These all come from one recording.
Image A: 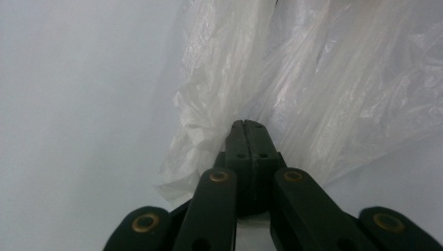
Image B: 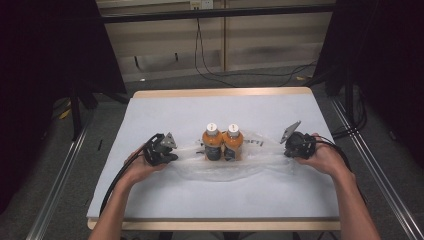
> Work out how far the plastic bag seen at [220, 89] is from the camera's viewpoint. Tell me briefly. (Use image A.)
Maybe 11.6cm.
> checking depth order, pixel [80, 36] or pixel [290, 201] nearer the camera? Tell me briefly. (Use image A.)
Pixel [290, 201], I think.
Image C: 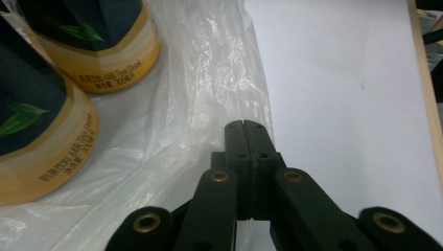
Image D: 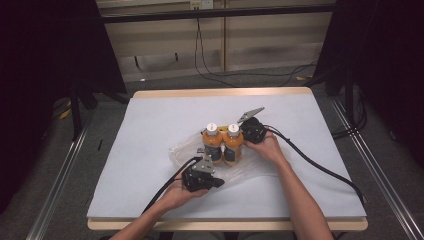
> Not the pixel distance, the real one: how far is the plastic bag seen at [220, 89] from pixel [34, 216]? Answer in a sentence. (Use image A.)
That's roughly 12.5cm.
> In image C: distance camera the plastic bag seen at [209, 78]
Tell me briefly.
12.4cm or so.
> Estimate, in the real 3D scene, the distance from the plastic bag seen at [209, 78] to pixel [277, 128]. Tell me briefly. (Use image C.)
roughly 4.5cm
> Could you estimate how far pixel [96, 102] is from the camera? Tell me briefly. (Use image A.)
Approximately 13.3cm.
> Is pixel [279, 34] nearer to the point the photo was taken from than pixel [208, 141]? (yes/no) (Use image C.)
no
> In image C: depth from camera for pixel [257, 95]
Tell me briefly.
11.4cm from the camera.
